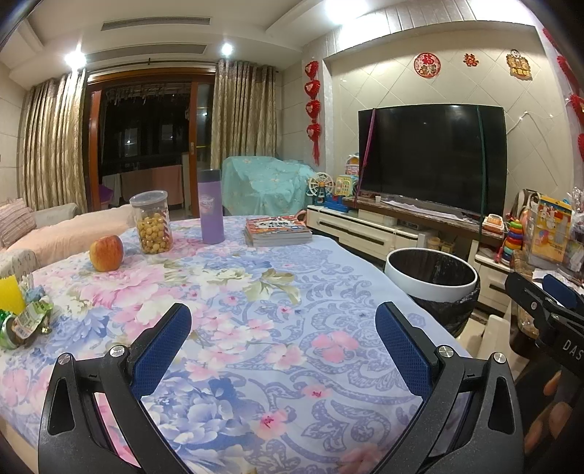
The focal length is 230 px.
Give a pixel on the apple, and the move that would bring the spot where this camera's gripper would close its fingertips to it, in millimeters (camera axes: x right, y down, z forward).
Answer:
[107,253], offset (-380, -4, 255)

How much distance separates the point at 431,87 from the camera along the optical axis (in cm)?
114.0

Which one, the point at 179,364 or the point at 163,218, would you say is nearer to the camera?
the point at 179,364

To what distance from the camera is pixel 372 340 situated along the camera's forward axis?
23.9cm

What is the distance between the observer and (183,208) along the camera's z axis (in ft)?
11.790

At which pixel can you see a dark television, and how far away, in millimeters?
(433, 157), 1178 millimeters

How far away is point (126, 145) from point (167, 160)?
79.0 cm

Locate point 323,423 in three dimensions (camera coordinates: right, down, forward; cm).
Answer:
(3.6, 15.5, 14.1)

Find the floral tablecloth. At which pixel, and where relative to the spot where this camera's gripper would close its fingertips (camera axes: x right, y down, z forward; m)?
(234, 298), offset (-0.072, 0.056, 0.203)

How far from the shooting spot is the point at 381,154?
5.008ft

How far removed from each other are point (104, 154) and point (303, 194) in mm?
3206

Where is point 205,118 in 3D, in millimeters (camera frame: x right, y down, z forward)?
(-1024, -1642, 2611)

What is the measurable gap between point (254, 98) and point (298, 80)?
2.120 ft

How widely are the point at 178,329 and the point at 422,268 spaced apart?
529 mm

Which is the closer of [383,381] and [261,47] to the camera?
[383,381]

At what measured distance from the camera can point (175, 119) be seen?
2958 millimetres

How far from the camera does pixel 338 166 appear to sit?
219.9cm

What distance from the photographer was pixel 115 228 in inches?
51.33

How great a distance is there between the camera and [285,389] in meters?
0.179

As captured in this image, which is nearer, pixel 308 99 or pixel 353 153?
pixel 353 153
